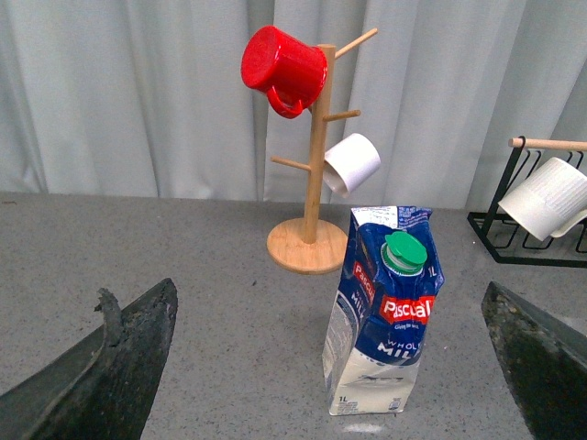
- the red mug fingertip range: 32cm
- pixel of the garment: garment not visible
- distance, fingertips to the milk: 18cm
